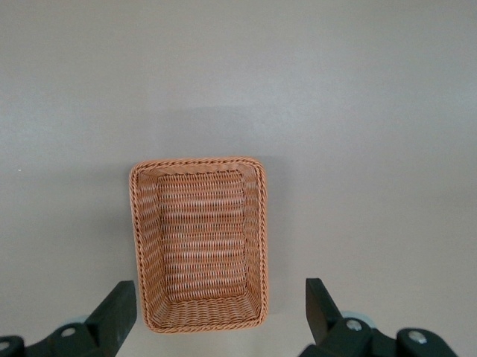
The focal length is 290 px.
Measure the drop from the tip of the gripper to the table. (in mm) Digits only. 412
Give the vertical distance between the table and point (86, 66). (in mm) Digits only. 0
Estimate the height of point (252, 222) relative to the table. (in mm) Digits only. 30
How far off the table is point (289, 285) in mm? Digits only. 0
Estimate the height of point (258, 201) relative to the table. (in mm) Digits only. 50
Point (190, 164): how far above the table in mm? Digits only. 34
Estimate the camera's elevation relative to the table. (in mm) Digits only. 565
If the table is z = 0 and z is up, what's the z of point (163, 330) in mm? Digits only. 49
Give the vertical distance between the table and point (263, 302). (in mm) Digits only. 45
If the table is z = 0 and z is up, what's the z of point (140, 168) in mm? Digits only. 44
